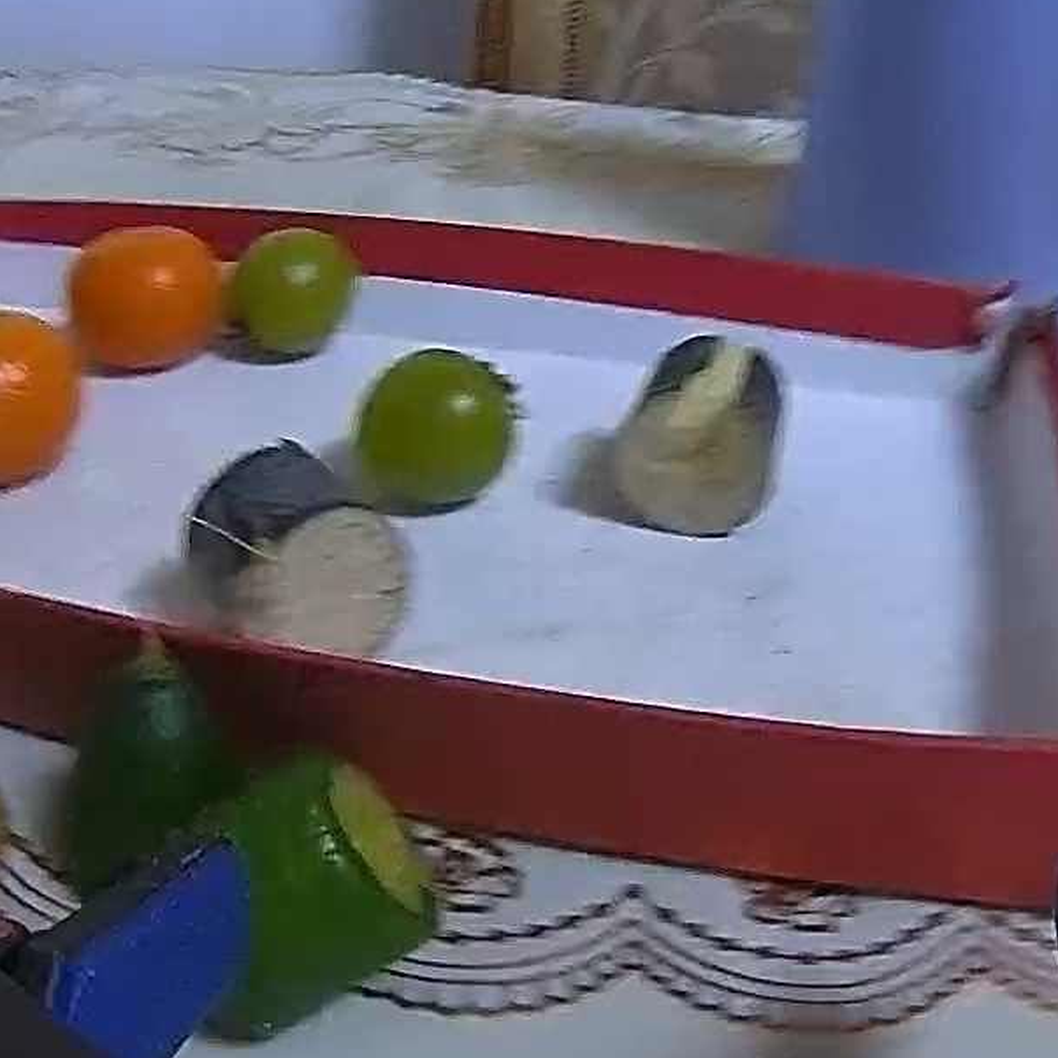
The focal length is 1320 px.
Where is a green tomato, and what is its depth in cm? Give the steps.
Location: (442, 413)
Opposite edges: (434, 348), (434, 507)
Apparent size = 507 - 348 = 159 px
Actual size ≈ 3.4 cm
Distance = focal length · actual size / apparent size = 1320 · 3.4 / 159 = 28.2 cm
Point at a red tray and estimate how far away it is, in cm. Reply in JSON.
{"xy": [881, 691], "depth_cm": 24.7}
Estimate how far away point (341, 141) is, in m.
0.556
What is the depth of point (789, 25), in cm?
90.5
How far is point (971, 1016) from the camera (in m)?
0.182
